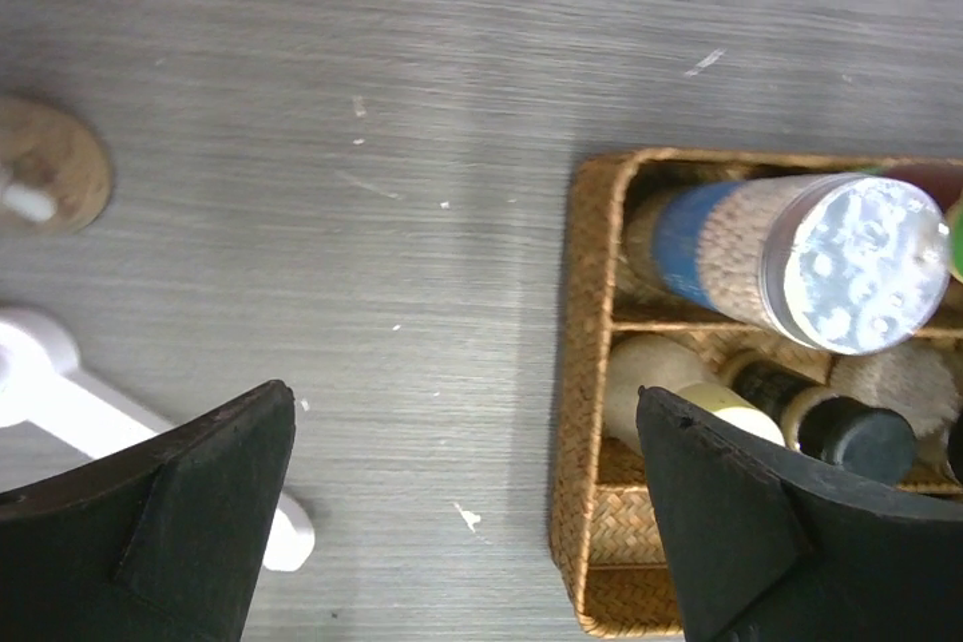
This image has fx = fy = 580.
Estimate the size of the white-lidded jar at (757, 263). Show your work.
Actual span ≈ 11.8 cm
Edges: (650, 263), (948, 263)
Span in the image = 948 - 650 = 298 px
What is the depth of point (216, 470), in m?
0.104
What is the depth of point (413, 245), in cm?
31.9
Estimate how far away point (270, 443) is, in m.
0.132
